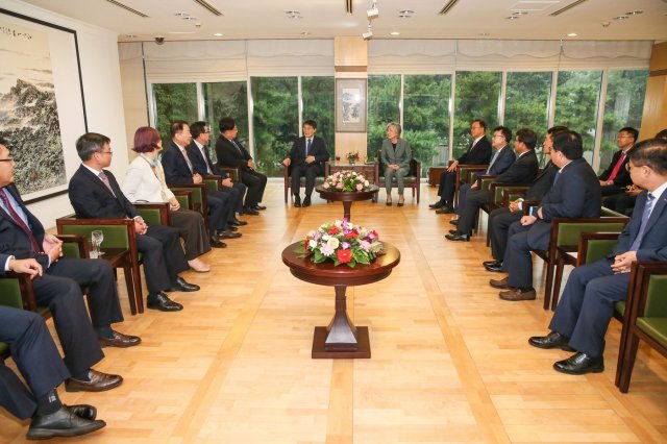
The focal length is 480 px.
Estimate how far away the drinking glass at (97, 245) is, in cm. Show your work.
Endpoints: (97, 229), (97, 258)
True span: about 21.1 cm
Span in pixels = 258 - 229 = 29 px
Distance from the camera = focal length * true span / span in pixels = 480 * 21.1 / 29 = 349.2 cm
